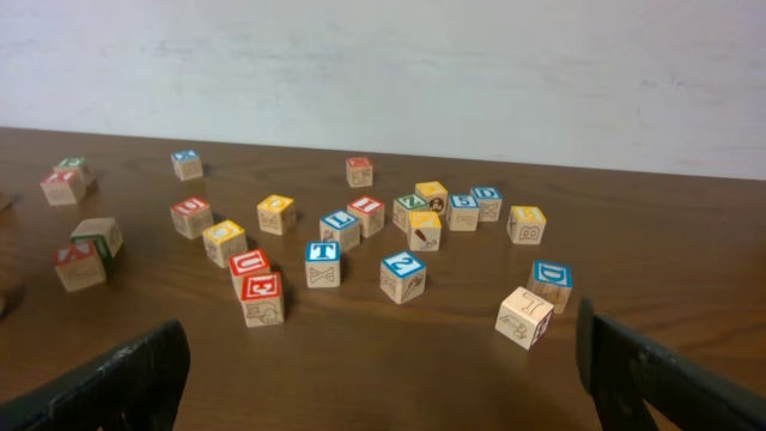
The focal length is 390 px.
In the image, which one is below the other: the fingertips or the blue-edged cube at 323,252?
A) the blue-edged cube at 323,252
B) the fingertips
B
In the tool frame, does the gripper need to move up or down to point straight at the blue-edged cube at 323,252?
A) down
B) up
A
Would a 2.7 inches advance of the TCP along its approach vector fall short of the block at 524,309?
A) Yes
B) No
A
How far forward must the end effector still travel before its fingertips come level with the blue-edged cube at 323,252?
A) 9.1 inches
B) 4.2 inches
A
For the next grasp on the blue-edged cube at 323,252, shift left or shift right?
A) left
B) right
A
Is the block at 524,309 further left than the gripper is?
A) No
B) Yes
A
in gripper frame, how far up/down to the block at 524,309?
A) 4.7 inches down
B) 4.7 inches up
A
